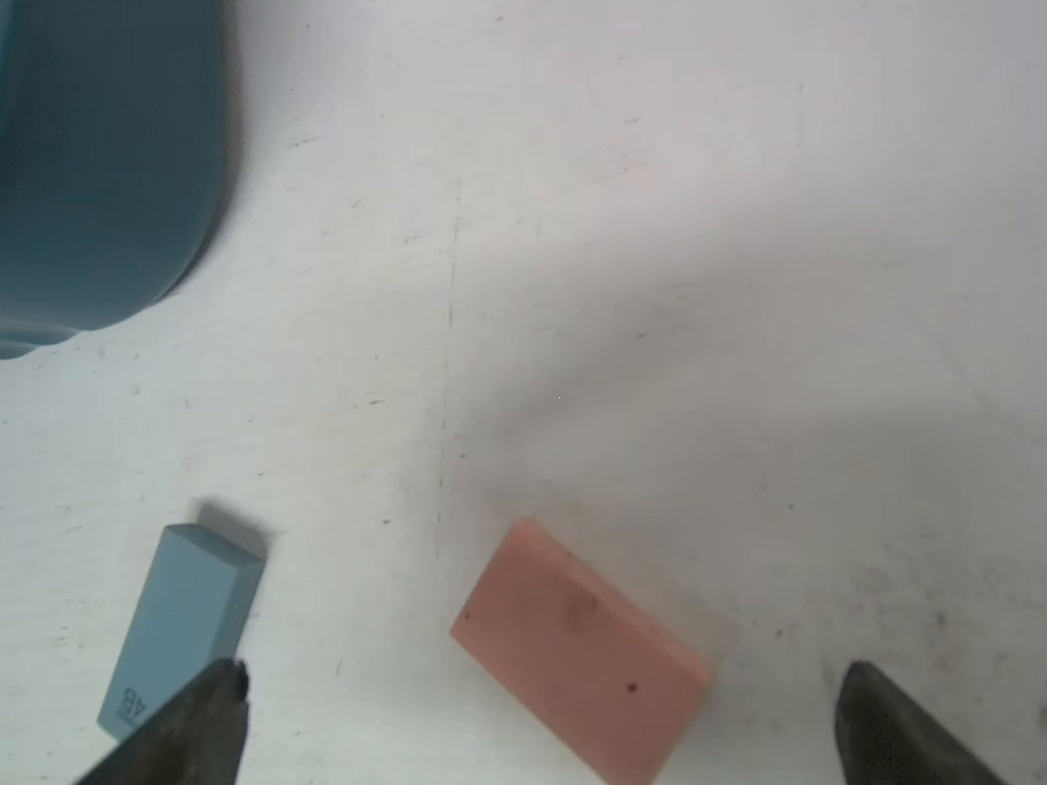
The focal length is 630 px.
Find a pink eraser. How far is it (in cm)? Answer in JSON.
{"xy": [581, 658], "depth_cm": 11.5}
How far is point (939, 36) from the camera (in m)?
0.124
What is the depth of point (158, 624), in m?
0.146
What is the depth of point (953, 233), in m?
0.117
